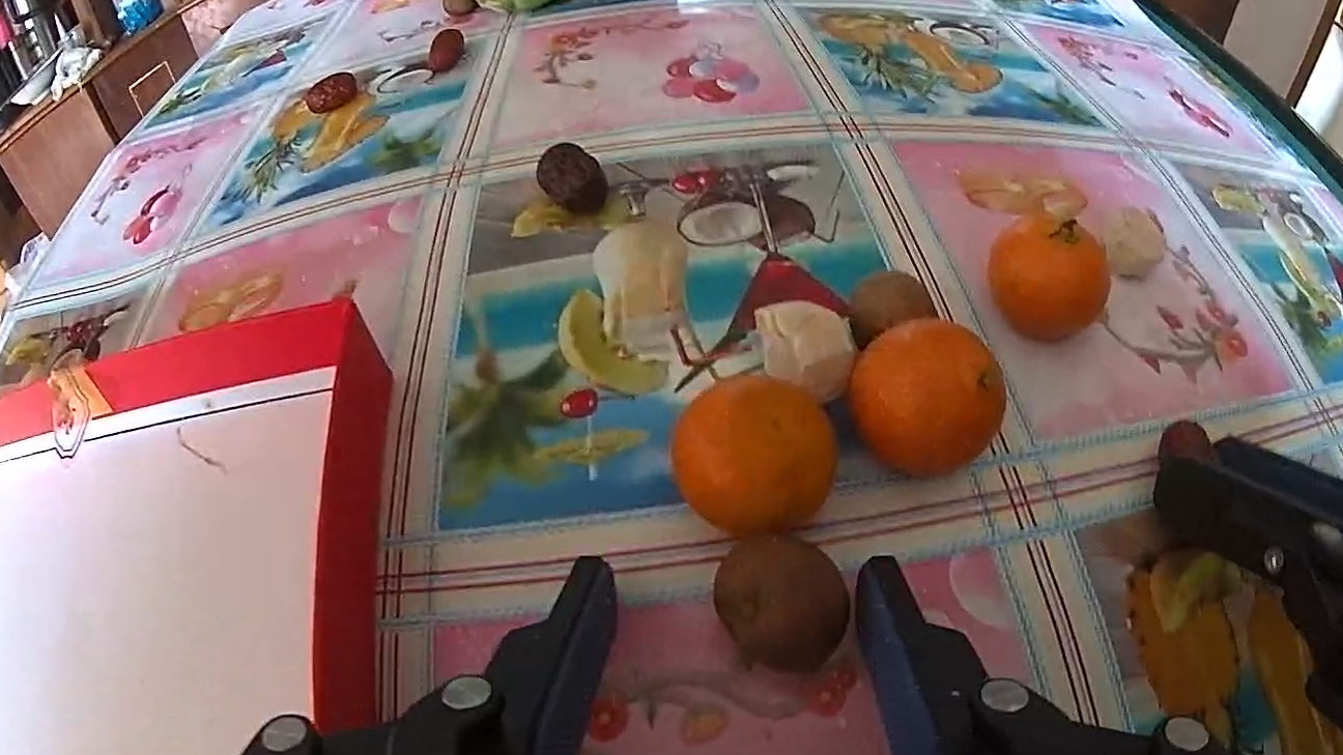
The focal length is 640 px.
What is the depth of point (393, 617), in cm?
12.0
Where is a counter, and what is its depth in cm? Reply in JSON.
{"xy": [1101, 375], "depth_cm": 15.8}
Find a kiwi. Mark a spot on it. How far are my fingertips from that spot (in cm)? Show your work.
Where the fingertips would meet: pixel (731, 581), depth ≈ 13.1 cm
Kiwi: pixel (783, 605), depth ≈ 10.6 cm
Forward = object depth − fingertip depth = 10.6 − 13.1 = -2.5 cm
Right of the fingertips ≈ 0.9 cm
Down from the fingertips ≈ -0.2 cm
Total distance = √(forward² + right² + down²) = √((-2.5)² + 0.9² + (-0.2)²) = 2.7 cm
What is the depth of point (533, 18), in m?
0.289
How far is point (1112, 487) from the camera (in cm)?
13.9
